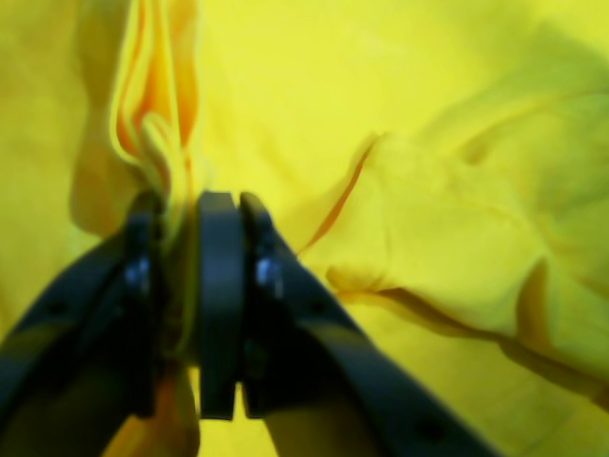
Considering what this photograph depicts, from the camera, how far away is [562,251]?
24.1 centimetres

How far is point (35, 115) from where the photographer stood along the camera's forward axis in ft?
0.488

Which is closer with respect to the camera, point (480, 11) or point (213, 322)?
point (213, 322)

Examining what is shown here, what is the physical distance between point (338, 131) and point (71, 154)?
0.327ft

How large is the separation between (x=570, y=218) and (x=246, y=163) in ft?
0.465

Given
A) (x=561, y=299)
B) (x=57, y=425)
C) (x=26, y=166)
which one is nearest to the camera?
(x=57, y=425)

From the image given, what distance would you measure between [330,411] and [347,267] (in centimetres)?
10.0

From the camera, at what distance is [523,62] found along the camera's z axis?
0.254 meters

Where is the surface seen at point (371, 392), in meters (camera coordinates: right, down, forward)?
(0.008, 0.021, 0.070)

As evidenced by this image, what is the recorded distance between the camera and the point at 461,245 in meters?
0.195

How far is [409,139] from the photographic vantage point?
8.68 inches

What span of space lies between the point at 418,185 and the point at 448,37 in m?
0.076

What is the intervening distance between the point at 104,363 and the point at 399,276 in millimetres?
117

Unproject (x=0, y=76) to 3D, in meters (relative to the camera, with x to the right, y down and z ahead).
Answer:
(-0.091, -0.046, 0.146)

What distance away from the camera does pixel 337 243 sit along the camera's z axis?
0.579ft

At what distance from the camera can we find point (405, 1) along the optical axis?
0.231 meters

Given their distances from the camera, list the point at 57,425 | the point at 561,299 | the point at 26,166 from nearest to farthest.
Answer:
the point at 57,425 → the point at 26,166 → the point at 561,299

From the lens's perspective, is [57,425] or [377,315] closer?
[57,425]

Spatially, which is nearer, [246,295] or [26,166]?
[246,295]

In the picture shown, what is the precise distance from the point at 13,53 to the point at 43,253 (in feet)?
0.201

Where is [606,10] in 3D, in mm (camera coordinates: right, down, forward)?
(136, -101, 284)

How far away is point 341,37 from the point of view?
0.214 metres

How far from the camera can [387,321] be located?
198mm
